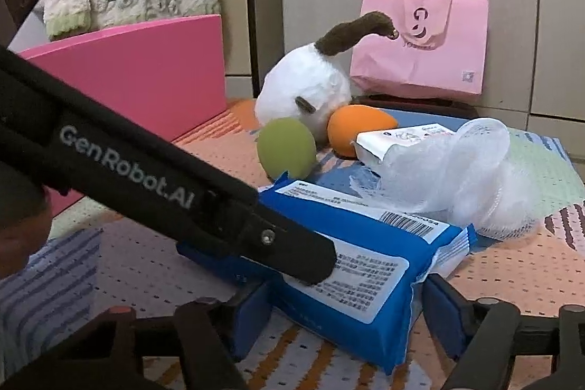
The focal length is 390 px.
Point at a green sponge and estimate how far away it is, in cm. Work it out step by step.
Position in the image: (285, 141)
Opposite edges: (257, 150), (315, 146)
Size in the image = sqrt((315 - 257)^2 + (150 - 146)^2) = 58 px
True size: about 4.0 cm
Distance = focal length * true size / size in the image = 390 * 4.0 / 58 = 26.9 cm
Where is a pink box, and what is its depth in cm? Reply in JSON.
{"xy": [159, 74], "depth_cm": 30.3}
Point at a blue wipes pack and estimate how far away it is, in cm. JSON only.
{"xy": [364, 308], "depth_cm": 12.8}
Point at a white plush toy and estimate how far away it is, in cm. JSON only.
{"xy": [302, 86], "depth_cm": 28.4}
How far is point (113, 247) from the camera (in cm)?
19.2
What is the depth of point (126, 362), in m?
0.061
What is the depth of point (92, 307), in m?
0.148
